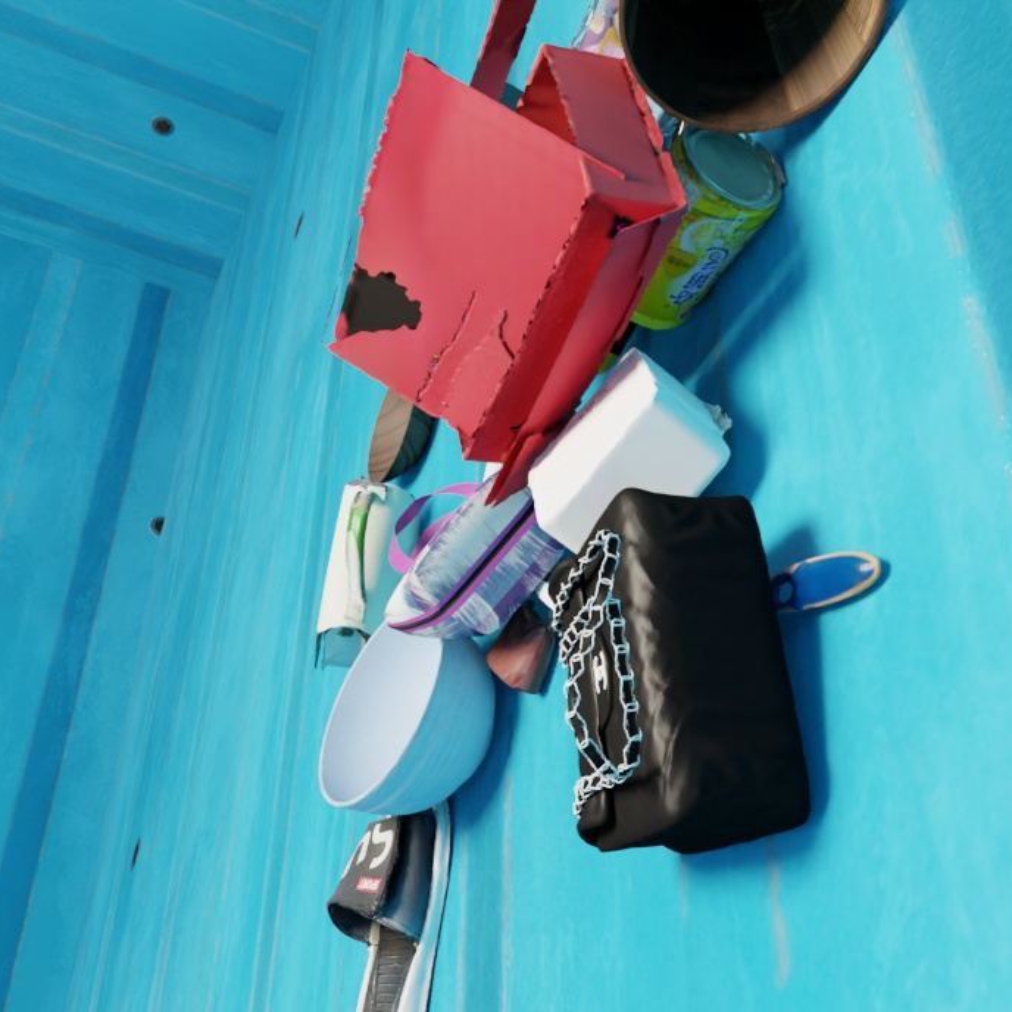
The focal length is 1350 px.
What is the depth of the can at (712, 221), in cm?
75.6
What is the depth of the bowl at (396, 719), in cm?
91.0
